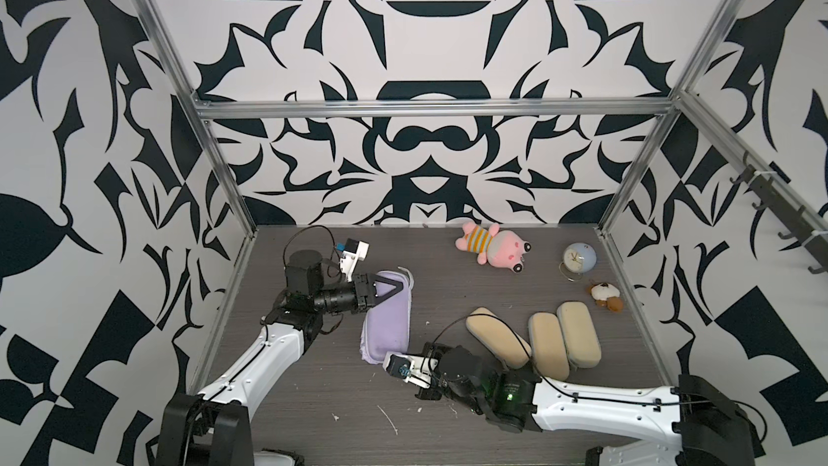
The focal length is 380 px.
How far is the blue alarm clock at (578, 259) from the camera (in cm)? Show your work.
True size ~ 10.9 cm
Endpoints: (564, 273), (592, 245)
Size in the image = sqrt((592 - 564)**2 + (273 - 245)**2) = 40 px
Distance = focal length * true size / size in the image = 380 * 10.9 / 40 = 103.5 cm
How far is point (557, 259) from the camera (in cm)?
111.7
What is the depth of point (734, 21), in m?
0.79
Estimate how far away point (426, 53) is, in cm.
86.5
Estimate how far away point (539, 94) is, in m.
0.94
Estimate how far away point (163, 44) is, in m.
0.81
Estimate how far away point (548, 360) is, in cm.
91.1
